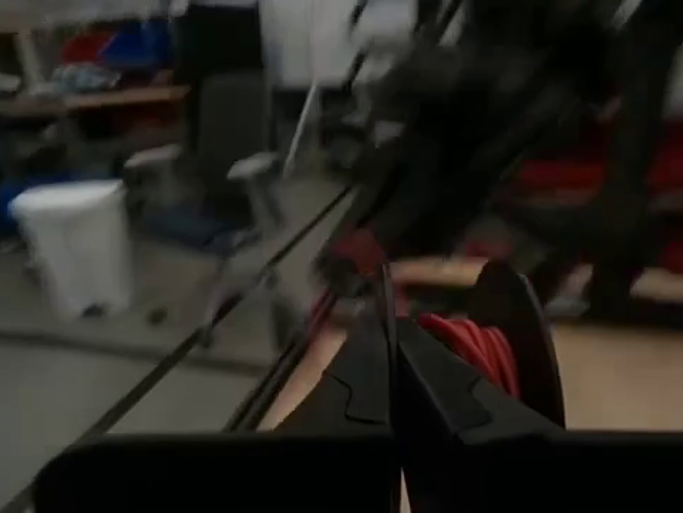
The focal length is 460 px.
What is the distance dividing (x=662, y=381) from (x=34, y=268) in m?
3.354

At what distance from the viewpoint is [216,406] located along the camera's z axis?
5.371ft

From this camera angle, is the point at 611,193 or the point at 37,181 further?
the point at 37,181

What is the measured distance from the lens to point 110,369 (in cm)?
189.3

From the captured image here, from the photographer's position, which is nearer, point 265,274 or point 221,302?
point 221,302

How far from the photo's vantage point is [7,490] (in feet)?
4.447

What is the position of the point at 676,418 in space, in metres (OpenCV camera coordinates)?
(0.318, 0.153, 0.422)

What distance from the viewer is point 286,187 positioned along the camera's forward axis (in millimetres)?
4566

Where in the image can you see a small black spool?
[474,349]

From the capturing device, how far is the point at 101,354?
199.9 cm

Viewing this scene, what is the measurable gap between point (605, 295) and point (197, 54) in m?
4.483

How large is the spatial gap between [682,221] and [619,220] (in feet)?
5.478

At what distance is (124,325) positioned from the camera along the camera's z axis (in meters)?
2.223

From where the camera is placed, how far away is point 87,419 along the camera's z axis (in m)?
1.618

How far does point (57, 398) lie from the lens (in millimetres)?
1741

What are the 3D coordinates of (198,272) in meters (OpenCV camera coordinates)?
(-0.849, 0.098, 2.757)

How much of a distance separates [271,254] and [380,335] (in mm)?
2898

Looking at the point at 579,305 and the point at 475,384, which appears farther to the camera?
the point at 579,305
